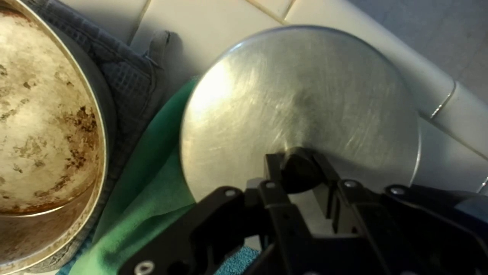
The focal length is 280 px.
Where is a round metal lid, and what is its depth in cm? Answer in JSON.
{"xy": [302, 89], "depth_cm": 16.2}
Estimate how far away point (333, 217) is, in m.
0.136
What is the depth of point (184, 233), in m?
0.095
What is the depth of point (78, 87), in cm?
18.9
